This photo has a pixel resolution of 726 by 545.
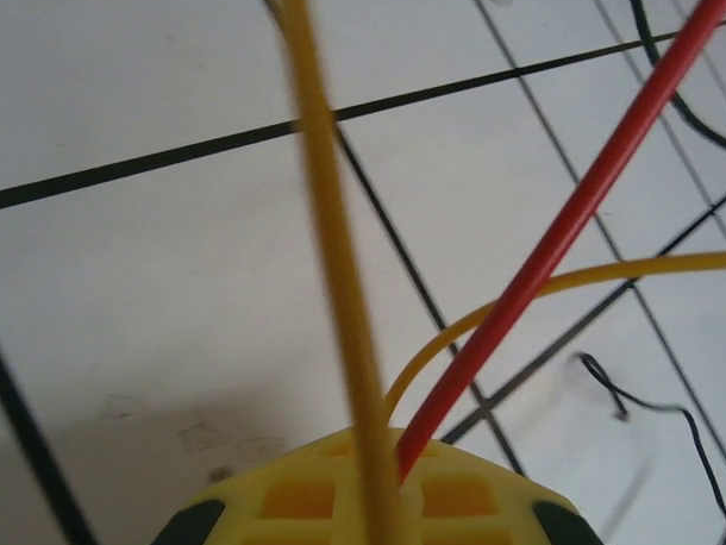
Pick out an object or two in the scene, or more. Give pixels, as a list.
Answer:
- thin yellow-orange cable [336,230]
- thin red cable [584,206]

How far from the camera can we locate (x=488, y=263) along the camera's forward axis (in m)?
0.159

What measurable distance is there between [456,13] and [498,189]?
0.078 meters

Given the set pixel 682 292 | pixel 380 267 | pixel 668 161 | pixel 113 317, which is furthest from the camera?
pixel 668 161

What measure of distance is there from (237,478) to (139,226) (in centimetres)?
6.6

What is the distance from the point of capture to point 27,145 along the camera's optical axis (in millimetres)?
103

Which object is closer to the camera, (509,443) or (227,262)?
(227,262)

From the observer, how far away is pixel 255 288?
118mm

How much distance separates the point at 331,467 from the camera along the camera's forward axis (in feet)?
0.244

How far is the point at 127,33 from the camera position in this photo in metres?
0.122

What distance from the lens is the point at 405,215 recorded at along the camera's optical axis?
148 mm

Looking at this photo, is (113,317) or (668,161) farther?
(668,161)

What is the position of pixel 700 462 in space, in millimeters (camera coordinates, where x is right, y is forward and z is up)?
(134, 182, -75)

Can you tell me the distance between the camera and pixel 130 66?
0.120 meters

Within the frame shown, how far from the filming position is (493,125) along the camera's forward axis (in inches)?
7.13

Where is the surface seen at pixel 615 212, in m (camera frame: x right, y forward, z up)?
(0.110, 0.204, 0.026)

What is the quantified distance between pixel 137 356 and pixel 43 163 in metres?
0.047

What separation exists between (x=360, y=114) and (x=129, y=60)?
0.217 ft
